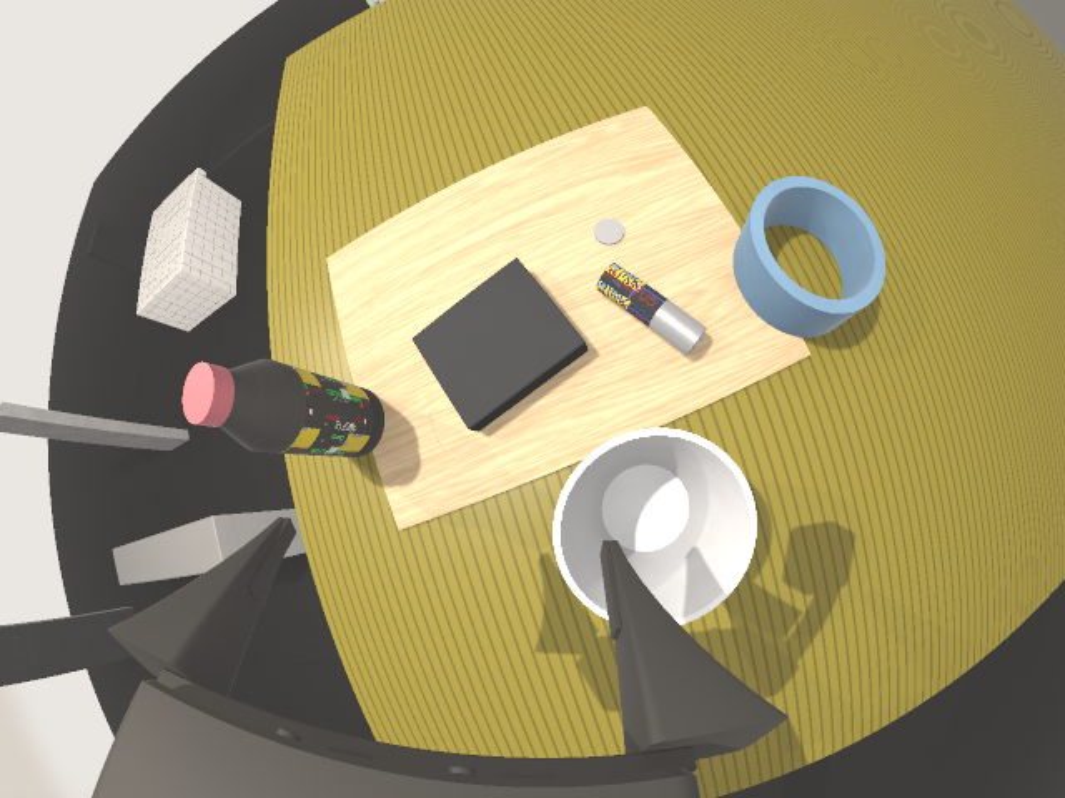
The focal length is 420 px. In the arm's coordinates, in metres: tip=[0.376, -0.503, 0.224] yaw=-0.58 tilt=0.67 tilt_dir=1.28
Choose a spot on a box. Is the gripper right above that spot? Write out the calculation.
Box: pixel (498, 344)
Where the gripper would land, going straight down: (535, 500)
Gap right in the picture ~ -0.021 m
Gap up in the picture ~ 0.093 m
Picture right, in the arm's axes = (cos(yaw), sin(yaw)) = (cos(-0.58), sin(-0.58)) = (0.836, -0.548)
Picture up, in the arm's axes = (-sin(yaw), cos(yaw)) = (0.548, 0.836)
Move = gap right * picture right + gap up * picture up = -0.021 * (0.836, -0.548) + 0.093 * (0.548, 0.836) = (0.033, 0.089) m
Goal = tip + move = (0.376, -0.503) + (0.033, 0.089) = (0.409, -0.414) m
Length of the move = sqrt(0.033**2 + 0.089**2) = 0.095 m
Lined up (within 0.02 m)? 0.095 >= 0.02, so no
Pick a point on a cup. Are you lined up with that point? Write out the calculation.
Cup: pixel (658, 521)
Where the gripper would land, going straight down: (535, 500)
Gap right in the picture ~ 0.075 m
Gap up in the picture ~ -0.011 m
Picture right, in the arm's axes = (cos(yaw), sin(yaw)) = (cos(-0.58), sin(-0.58)) = (0.836, -0.548)
Picture up, in the arm's axes = (-sin(yaw), cos(yaw)) = (0.548, 0.836)
Move = gap right * picture right + gap up * picture up = 0.075 * (0.836, -0.548) + (-0.011) * (0.548, 0.836) = (0.057, -0.050) m
Goal = tip + move = (0.376, -0.503) + (0.057, -0.050) = (0.433, -0.553) m
Length of the move = sqrt(0.057**2 + (-0.050)**2) = 0.076 m
Lined up (within 0.02 m)? 0.076 >= 0.02, so no
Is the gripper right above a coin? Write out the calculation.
Coin: pixel (608, 231)
Where the gripper would land, going straight down: (535, 500)
Gap right in the picture ~ 0.046 m
Gap up in the picture ~ 0.177 m
Picture right, in the arm's axes = (cos(yaw), sin(yaw)) = (cos(-0.58), sin(-0.58)) = (0.836, -0.548)
Picture up, in the arm's axes = (-sin(yaw), cos(yaw)) = (0.548, 0.836)
Move = gap right * picture right + gap up * picture up = 0.046 * (0.836, -0.548) + 0.177 * (0.548, 0.836) = (0.135, 0.123) m
Goal = tip + move = (0.376, -0.503) + (0.135, 0.123) = (0.511, -0.380) m
Length of the move = sqrt(0.135**2 + 0.123**2) = 0.183 m
Lined up (within 0.02 m)? 0.183 >= 0.02, so no
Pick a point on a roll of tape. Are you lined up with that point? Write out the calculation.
Roll of tape: pixel (834, 231)
Where the gripper would land, going straight down: (535, 500)
Gap right in the picture ~ 0.204 m
Gap up in the picture ~ 0.173 m
Picture right, in the arm's axes = (cos(yaw), sin(yaw)) = (cos(-0.58), sin(-0.58)) = (0.836, -0.548)
Picture up, in the arm's axes = (-sin(yaw), cos(yaw)) = (0.548, 0.836)
Move = gap right * picture right + gap up * picture up = 0.204 * (0.836, -0.548) + 0.173 * (0.548, 0.836) = (0.265, 0.033) m
Goal = tip + move = (0.376, -0.503) + (0.265, 0.033) = (0.641, -0.470) m
Length of the move = sqrt(0.265**2 + 0.033**2) = 0.267 m
Lined up (within 0.02 m)? 0.267 >= 0.02, so no
